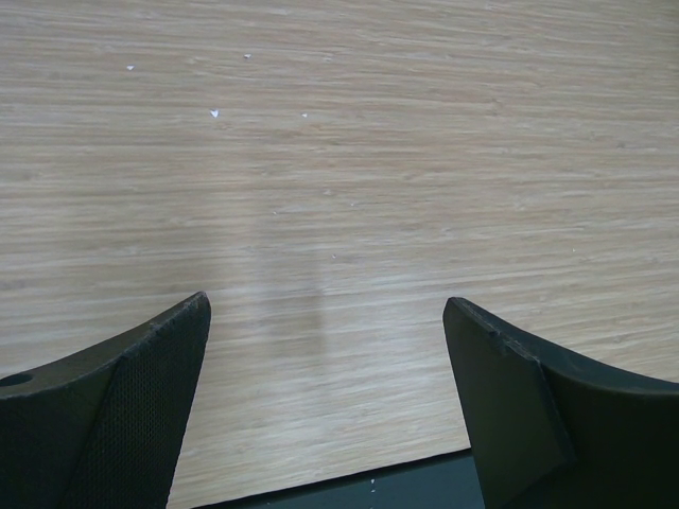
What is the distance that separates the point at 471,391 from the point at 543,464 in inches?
1.59

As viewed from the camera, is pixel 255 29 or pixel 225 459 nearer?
pixel 225 459

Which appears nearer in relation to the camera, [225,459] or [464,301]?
[464,301]

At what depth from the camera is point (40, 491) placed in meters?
0.07

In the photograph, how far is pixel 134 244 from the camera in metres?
0.27

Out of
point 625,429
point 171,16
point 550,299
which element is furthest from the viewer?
point 550,299

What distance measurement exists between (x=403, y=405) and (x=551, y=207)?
21.4cm

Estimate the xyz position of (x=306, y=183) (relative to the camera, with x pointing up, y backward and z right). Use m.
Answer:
(0.054, -0.308, -0.025)

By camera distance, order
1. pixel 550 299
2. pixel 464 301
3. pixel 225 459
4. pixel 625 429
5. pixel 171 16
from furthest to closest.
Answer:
pixel 550 299
pixel 171 16
pixel 225 459
pixel 464 301
pixel 625 429

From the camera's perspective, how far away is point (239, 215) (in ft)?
0.96

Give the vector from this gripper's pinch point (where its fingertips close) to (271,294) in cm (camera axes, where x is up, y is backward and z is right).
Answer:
(-0.8, -14.3, -4.5)

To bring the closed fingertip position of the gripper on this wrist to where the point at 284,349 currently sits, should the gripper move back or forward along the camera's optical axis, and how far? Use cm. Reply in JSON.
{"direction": "forward", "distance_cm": 14.1}

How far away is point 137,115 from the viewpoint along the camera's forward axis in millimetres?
283

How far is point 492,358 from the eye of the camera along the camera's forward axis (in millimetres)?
108

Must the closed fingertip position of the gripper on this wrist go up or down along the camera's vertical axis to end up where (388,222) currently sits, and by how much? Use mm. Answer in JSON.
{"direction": "up", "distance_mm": 45}

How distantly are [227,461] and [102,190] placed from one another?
0.20 m

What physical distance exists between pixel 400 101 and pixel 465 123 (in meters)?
0.06

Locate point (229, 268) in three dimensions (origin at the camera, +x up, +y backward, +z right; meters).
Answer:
(-0.008, -0.287, -0.076)

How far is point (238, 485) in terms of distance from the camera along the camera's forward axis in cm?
27.2

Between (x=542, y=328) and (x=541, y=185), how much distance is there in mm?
124

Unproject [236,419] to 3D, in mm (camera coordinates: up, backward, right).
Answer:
(-108, -277, -70)

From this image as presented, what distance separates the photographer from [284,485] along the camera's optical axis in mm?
280

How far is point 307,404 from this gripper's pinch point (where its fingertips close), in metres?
0.17

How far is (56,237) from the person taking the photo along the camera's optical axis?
262 millimetres

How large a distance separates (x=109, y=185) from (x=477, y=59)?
0.31 m

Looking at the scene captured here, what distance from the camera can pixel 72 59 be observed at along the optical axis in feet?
0.91

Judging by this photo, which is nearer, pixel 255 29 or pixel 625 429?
pixel 625 429
